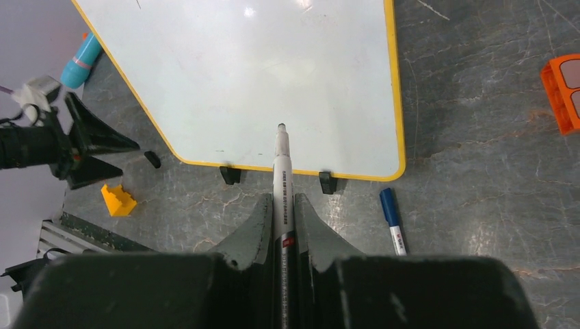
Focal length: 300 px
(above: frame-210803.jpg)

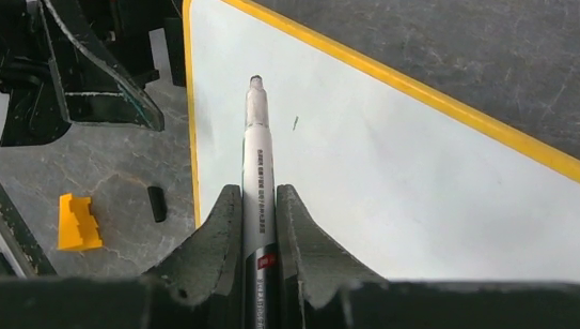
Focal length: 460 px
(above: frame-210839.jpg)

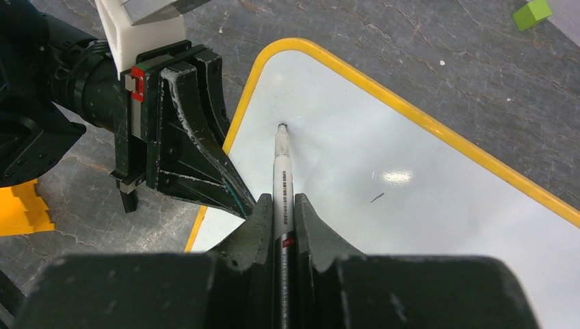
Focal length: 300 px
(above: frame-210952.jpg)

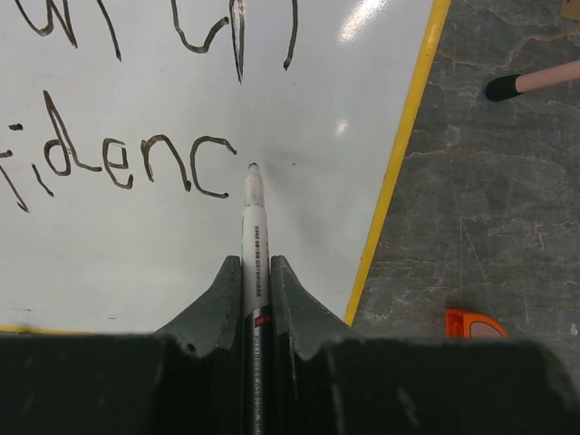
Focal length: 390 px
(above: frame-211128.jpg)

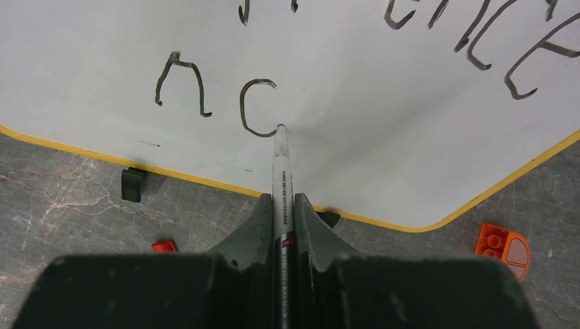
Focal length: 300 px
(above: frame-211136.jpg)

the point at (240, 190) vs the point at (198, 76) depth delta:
7cm
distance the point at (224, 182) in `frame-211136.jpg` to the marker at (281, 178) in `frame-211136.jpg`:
9cm
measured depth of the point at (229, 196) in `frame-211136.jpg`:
25cm
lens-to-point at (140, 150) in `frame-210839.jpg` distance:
55cm
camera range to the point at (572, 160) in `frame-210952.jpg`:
37cm
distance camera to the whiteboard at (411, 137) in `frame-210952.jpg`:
15cm
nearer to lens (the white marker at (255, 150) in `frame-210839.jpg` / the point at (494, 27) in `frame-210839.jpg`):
The white marker at (255, 150) in `frame-210839.jpg`
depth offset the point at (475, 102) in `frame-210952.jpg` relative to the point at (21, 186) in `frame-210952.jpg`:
5cm
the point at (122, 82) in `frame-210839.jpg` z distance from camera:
30cm
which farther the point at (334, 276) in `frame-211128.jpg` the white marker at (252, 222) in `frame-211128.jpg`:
The point at (334, 276) in `frame-211128.jpg`
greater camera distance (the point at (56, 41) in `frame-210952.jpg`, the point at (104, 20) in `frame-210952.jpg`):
The point at (56, 41) in `frame-210952.jpg`
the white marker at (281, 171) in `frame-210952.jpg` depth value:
15cm
